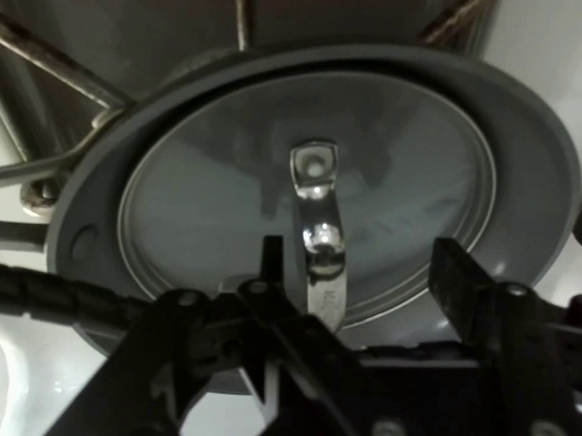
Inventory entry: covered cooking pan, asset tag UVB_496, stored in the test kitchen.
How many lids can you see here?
There is one lid.
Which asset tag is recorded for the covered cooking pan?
The recorded asset tag is UVB_496.
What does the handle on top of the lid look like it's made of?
It looks like it's made of shiny, polished metal.
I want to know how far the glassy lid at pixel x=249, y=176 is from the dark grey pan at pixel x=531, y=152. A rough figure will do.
10 centimetres
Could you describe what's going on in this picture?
A grey pan with a see-through lid inside its rim is viewed from above, on what looks like a white stove with dark grate bars. Black gripper parts reach in from the bottom of the view, in front of the pan.
